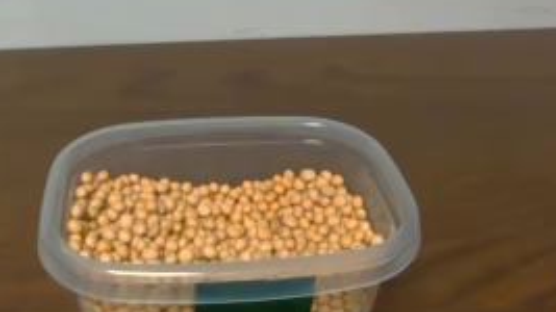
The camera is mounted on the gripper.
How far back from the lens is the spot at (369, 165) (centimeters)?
About 32.6 cm
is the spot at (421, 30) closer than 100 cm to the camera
Yes
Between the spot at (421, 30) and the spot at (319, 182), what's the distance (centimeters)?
About 36.3 cm
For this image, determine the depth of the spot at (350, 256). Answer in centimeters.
About 26.7 cm
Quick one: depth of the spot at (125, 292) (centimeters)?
About 24.8 cm
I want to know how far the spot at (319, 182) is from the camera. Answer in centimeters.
About 34.6 cm
